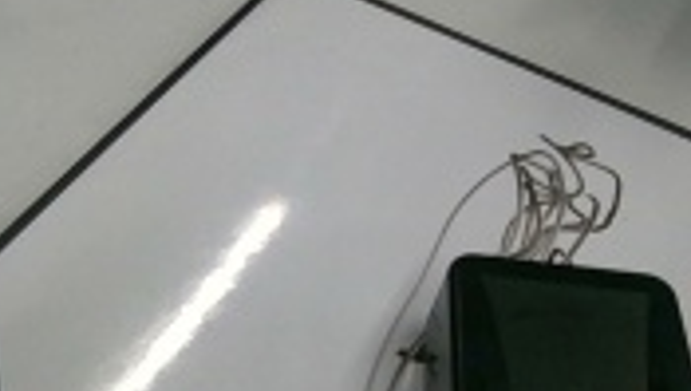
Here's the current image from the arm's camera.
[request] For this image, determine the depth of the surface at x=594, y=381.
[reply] Its depth is about 16.3 cm.
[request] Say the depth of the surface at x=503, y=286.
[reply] 17.5 cm, roughly.
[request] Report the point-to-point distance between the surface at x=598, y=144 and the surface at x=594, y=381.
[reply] ~10.6 cm
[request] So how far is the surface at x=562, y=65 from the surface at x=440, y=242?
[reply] Estimated: 9.4 cm.
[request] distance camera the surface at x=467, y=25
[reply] It's 28.8 cm away.
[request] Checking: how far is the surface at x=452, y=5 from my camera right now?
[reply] Approximately 29.4 cm.
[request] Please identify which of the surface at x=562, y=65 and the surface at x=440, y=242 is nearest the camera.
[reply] The surface at x=440, y=242 is nearer.
